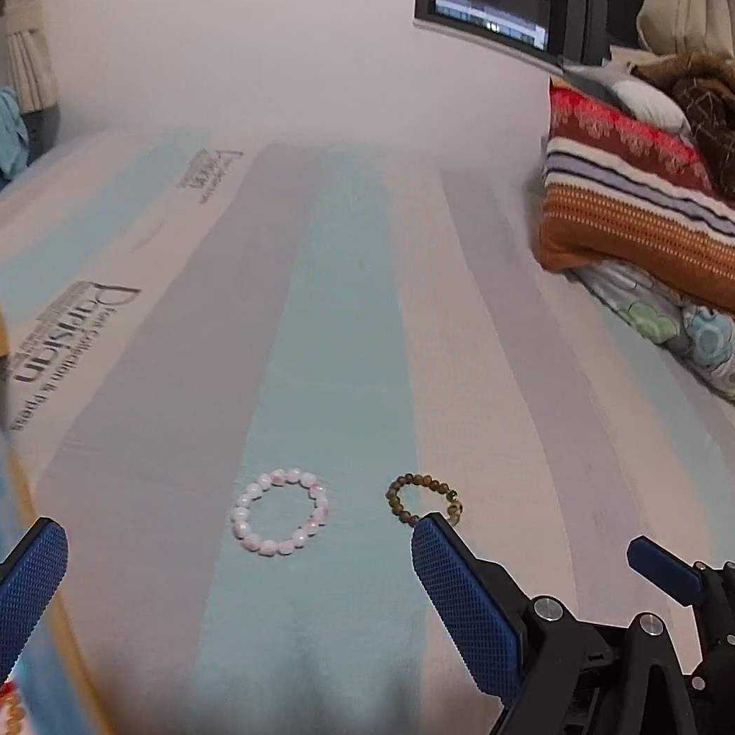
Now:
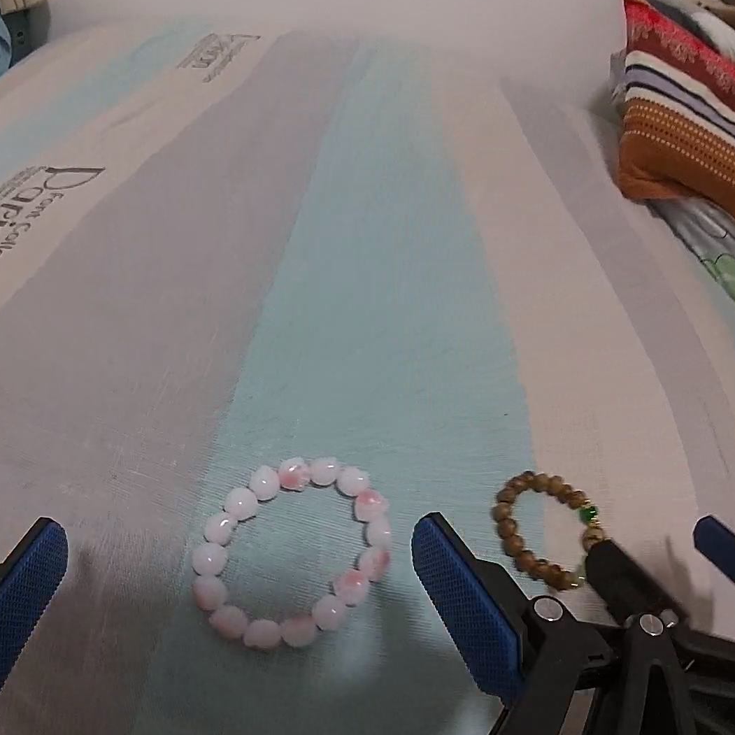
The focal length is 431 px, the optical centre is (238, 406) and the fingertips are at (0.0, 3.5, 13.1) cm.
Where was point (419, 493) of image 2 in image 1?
[346, 484]
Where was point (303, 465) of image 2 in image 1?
[282, 472]
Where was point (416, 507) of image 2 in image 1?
[343, 492]
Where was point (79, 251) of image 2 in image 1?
[139, 356]
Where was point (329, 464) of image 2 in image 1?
[295, 471]
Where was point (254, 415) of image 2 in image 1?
[258, 449]
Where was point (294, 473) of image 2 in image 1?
[278, 476]
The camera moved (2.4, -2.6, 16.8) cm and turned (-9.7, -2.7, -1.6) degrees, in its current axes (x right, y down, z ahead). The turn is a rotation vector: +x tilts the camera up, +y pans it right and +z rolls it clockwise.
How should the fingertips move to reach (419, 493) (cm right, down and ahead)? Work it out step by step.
Match in image 1: (346, 484)
Lens distortion: large, but it mostly cancels out here
Corrected for the turn = (346, 484) rotated by (9.7, 2.7, 1.6) degrees = (365, 414)
Shift in y = 414 - 493 = -79 px
Pixels from centre = 414 - 406 = 8 px
Depth = (focal length * move down - pixels from centre * move ahead) / shift = (431 * (-2.6) - 8 * 16.8) / (-79) = (-1120.6 - 134.4) / (-79) = -1255 / (-79) = 15.9 cm
Right of the camera: about 7.2 cm
Down from the camera: about 3.5 cm
Offset = (right, down, depth) - fingertips = (7.2, 3.5, 15.9) - (0.0, 3.5, 13.1) = (7.2, 0.0, 2.8) cm
Would the fingertips close on that exact spot? no
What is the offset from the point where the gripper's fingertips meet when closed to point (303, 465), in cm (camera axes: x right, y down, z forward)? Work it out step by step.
Match in image 1: (282, 472)
Lens distortion: small
Corrected for the turn = (282, 472) rotated by (9.7, 2.7, 1.6) degrees = (301, 400)
Shift in y = 400 - 465 = -65 px
Pixels from centre = 400 - 406 = -6 px
Depth = (focal length * move down - pixels from centre * move ahead) / shift = (431 * (-2.6) - (-6) * 16.8) / (-65) = (-1120.6 - (-100.8)) / (-65) = -1019.8 / (-65) = 15.7 cm
Right of the camera = (x - centre x) * depth / focal length = (303 - 238) * 15.7 / 431 = 2.4 cm
Down from the camera = (y - centre y) * depth / focal length = (465 - 406) * 15.7 / 431 = 2.1 cm
Offset = (right, down, depth) - fingertips = (2.4, 2.1, 15.7) - (0.0, 3.5, 13.1) = (2.4, -1.4, 2.6) cm
Would the fingertips close on that exact spot? no
